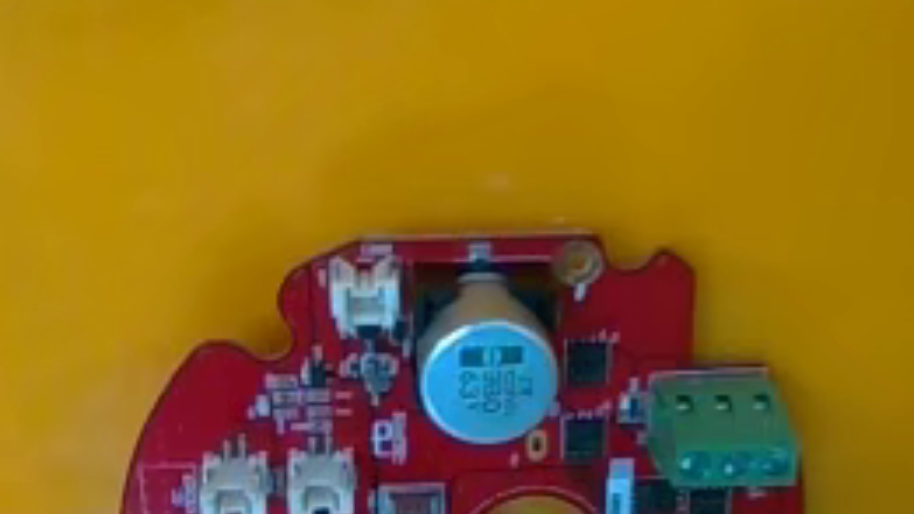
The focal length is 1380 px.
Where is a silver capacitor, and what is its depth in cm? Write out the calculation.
Pixel: (481, 365)
Edges: (435, 316), (534, 425)
Size in pixels = sqrt((534 - 435)**2 + (425 - 316)**2) = 147 px
Real size ~ 1.7 cm
Depth = focal length * real size / size in pixels = 1380 * 1.7 / 147 = 16.0 cm
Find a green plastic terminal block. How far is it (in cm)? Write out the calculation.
Pixel: (691, 428)
Edges: (649, 428), (789, 428)
Size in pixels = 789 - 649 = 140 px
Real size ~ 1.7 cm
Depth = focal length * real size / size in pixels = 1380 * 1.7 / 140 = 16.8 cm
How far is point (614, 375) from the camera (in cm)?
17.7
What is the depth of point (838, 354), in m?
0.18
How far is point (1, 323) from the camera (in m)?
0.18
